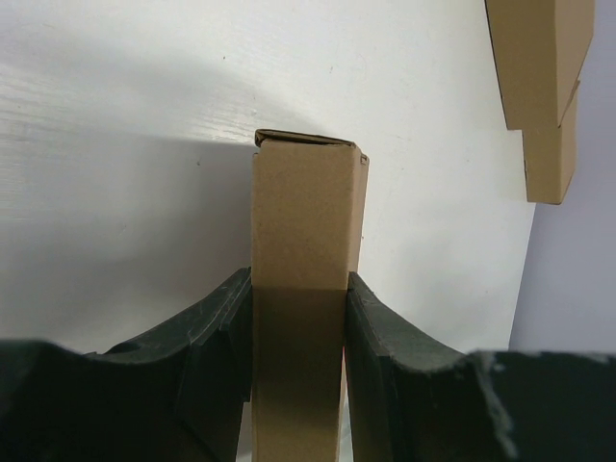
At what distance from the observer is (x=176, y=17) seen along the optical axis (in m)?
0.158

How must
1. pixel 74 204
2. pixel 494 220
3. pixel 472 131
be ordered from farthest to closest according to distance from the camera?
pixel 494 220
pixel 472 131
pixel 74 204

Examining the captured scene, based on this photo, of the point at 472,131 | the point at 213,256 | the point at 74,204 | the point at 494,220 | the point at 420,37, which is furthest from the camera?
the point at 494,220

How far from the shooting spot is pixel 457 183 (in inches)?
16.45

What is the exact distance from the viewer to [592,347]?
0.715 meters

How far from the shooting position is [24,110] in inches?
4.98

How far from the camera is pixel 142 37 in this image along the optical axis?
0.492 ft

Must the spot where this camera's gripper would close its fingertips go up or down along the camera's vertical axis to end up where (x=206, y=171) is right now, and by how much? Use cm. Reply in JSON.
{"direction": "up", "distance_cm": 4.7}

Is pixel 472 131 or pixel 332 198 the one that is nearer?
pixel 332 198

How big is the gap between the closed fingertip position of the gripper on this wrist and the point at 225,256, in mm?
65

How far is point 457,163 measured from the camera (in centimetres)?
40.7

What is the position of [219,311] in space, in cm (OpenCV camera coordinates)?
(-2.4, 2.0, 10.0)

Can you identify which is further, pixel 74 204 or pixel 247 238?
pixel 247 238

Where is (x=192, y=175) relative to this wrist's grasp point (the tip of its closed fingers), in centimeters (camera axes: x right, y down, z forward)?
(-5.2, -4.4, 2.8)

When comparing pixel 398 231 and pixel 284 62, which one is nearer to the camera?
pixel 284 62

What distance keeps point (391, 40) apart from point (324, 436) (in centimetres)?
26.3

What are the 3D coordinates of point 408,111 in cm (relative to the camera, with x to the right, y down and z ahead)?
(8.0, -10.2, 31.1)

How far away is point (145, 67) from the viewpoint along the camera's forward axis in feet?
0.502

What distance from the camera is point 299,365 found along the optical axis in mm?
125

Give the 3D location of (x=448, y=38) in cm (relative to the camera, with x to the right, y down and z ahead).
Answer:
(12.4, -17.9, 33.9)

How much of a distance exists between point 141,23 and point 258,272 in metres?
0.113

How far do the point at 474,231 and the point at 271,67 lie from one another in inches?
14.99

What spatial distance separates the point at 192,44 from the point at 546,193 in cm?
66.2

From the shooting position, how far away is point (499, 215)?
558mm

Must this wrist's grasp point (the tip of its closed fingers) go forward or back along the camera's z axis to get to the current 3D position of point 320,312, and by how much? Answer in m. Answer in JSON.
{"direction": "back", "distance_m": 0.029}

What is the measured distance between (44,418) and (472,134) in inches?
18.05

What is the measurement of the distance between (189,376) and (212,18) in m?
0.164
